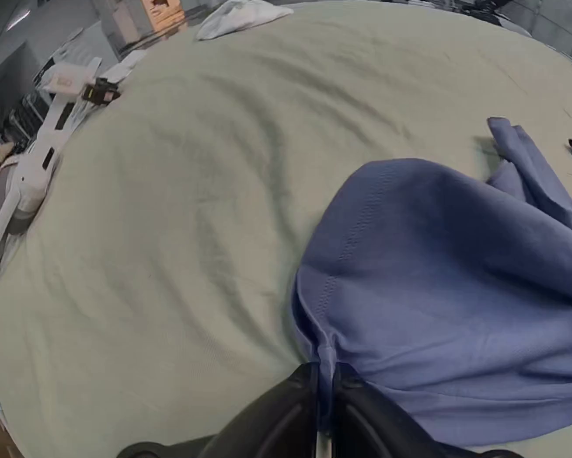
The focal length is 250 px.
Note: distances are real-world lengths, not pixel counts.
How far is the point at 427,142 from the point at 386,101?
0.071m

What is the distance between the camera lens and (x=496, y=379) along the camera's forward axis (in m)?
0.090

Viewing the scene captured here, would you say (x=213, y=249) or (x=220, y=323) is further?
(x=213, y=249)

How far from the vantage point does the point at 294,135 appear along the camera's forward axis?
20.9 centimetres

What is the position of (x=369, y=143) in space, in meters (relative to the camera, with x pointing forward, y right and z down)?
(0.187, 0.065, -0.071)

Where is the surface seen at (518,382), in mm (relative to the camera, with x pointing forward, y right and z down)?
(84, 142, 93)

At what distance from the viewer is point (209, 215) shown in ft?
0.602

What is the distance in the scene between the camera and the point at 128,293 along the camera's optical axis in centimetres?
16.9

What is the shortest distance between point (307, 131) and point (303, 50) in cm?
22.9

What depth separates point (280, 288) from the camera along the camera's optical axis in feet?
0.464

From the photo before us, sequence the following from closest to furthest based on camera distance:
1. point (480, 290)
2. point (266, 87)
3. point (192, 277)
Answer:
1. point (480, 290)
2. point (192, 277)
3. point (266, 87)

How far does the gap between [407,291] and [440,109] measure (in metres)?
0.195

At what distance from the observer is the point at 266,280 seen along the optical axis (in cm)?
14.6

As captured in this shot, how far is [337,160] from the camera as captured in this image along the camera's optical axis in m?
0.183

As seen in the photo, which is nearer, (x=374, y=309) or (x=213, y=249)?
(x=374, y=309)

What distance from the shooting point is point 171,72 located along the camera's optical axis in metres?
0.448

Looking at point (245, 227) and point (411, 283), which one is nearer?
point (411, 283)

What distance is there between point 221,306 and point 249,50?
449 mm

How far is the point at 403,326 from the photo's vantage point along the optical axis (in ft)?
0.370

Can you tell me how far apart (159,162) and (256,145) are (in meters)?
0.113

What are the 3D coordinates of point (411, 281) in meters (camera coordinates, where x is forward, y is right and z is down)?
(0.123, 0.069, 0.028)

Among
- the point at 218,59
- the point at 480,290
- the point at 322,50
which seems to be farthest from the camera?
the point at 218,59
